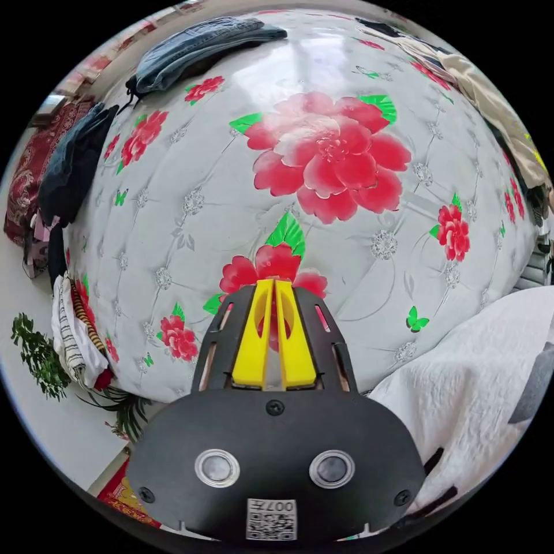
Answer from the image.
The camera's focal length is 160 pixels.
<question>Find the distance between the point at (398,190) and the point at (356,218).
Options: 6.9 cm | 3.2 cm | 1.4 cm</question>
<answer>6.9 cm</answer>
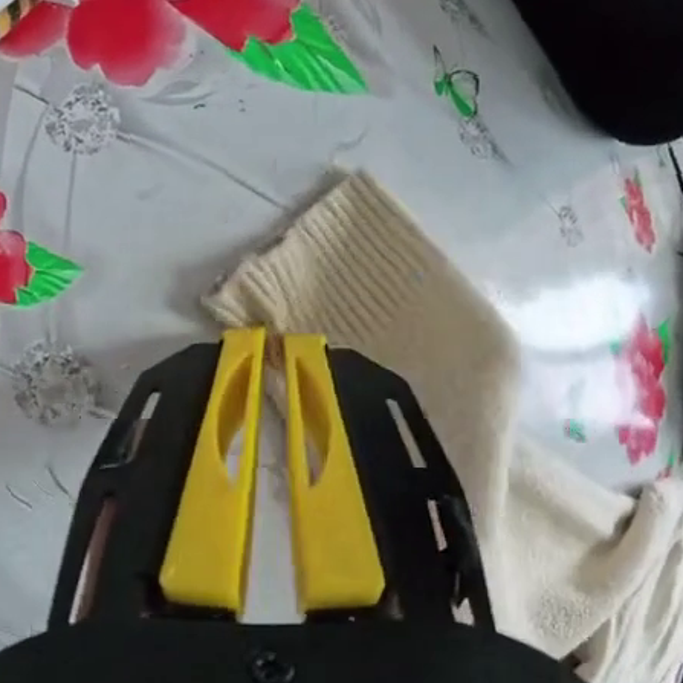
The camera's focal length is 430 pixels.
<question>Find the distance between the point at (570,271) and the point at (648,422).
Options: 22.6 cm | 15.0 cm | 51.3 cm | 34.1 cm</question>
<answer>22.6 cm</answer>
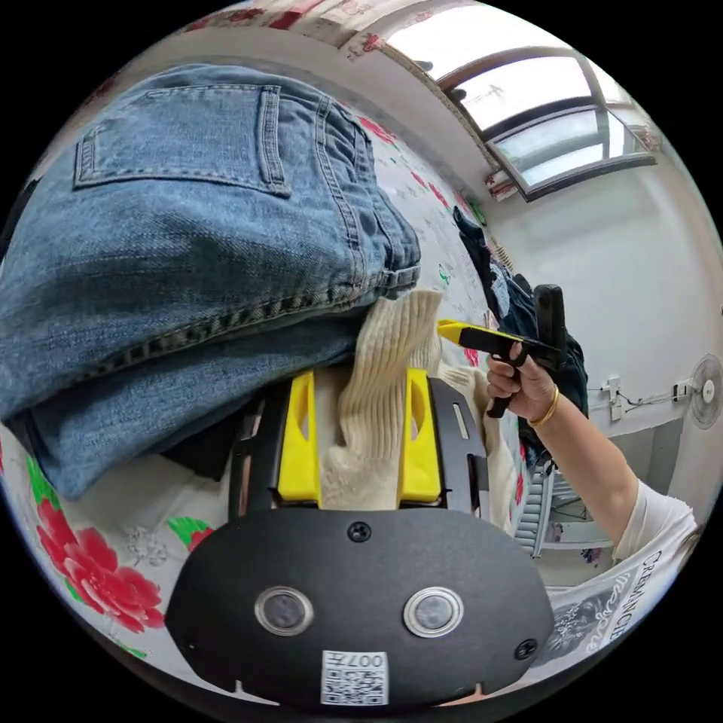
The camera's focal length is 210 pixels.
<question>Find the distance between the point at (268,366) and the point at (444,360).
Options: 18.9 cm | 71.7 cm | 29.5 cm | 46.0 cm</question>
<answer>29.5 cm</answer>
